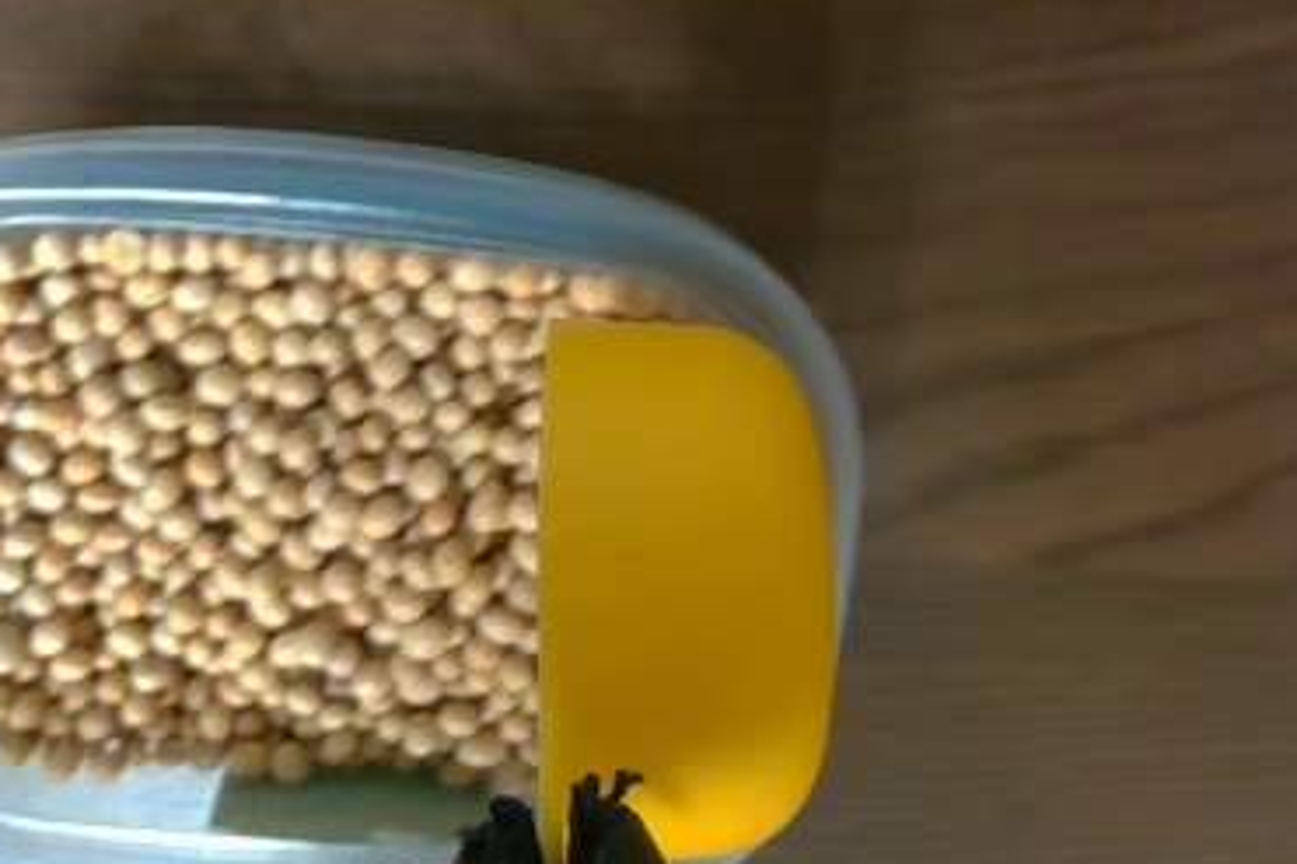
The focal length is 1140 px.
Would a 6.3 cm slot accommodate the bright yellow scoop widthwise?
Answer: Yes.
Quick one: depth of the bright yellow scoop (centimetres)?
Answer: 11.6 cm.
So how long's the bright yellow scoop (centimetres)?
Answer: 5.6 cm.
